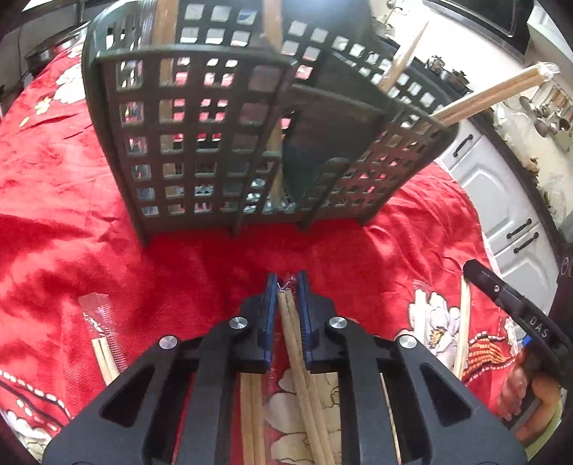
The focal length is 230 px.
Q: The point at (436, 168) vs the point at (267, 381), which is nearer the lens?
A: point at (267, 381)
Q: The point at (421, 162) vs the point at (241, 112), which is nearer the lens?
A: point at (241, 112)
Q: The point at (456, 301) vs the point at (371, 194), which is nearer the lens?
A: point at (371, 194)
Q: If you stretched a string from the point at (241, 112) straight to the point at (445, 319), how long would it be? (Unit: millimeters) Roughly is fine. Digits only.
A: 227
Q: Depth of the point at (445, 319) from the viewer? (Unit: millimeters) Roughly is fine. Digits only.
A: 162
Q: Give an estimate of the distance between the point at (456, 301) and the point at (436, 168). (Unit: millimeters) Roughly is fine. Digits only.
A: 242
